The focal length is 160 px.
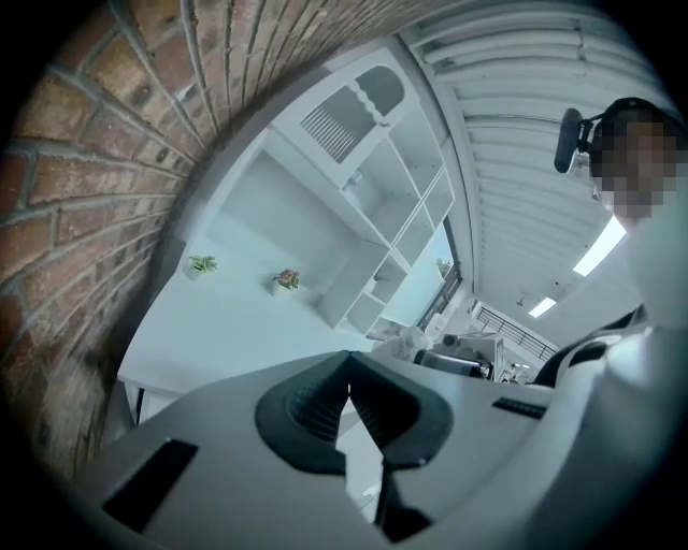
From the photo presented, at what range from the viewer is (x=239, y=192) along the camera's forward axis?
1.917 ft

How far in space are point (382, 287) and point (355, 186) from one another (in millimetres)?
623

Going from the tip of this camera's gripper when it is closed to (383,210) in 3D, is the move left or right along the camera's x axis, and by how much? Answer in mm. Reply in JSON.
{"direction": "right", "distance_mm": 213}

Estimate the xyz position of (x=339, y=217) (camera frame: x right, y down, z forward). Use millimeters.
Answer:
(-39, -324, 891)

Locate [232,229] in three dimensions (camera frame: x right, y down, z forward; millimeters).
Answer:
(-508, -203, 629)

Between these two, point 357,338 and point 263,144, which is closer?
point 263,144

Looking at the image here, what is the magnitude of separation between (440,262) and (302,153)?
2917 mm

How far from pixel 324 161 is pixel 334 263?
0.633m

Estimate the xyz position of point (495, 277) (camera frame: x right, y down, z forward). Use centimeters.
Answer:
(347.5, 7.6, 301.0)

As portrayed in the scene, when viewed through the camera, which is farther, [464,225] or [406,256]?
[464,225]

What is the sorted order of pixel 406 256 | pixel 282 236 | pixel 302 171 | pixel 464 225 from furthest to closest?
pixel 464 225 → pixel 406 256 → pixel 282 236 → pixel 302 171

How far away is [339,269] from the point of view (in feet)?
3.425

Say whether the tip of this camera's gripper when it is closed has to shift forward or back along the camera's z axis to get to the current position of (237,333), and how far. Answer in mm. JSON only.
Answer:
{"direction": "forward", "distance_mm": 253}

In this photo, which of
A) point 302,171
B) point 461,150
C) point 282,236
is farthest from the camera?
point 461,150

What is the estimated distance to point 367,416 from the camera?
0.274 feet

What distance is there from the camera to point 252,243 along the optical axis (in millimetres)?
702

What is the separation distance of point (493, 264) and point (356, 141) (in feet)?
12.463

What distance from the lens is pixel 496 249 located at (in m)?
2.339

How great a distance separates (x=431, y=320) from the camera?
265.0 cm

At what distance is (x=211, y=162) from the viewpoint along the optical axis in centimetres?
46.0

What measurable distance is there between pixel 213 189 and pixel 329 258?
69.2 centimetres

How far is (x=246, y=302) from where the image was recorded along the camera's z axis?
51.8 cm

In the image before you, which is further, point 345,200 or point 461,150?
point 461,150

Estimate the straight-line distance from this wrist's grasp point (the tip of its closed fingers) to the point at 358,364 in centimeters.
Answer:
1.7

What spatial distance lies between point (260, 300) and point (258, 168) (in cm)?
56.6

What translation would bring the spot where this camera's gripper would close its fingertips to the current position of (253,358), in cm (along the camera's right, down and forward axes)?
(-22.8, 14.6, 22.0)

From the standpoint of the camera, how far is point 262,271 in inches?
29.38
